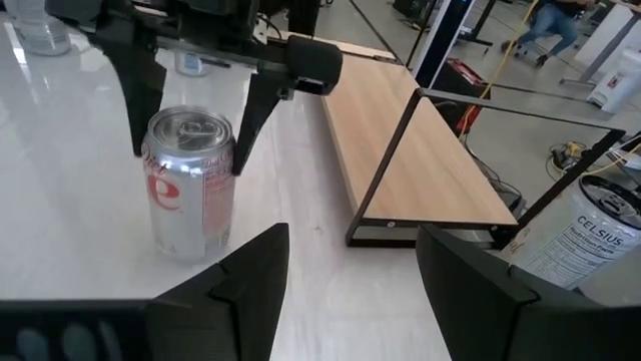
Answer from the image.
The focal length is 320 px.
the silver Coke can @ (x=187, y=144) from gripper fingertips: 0.150 meters
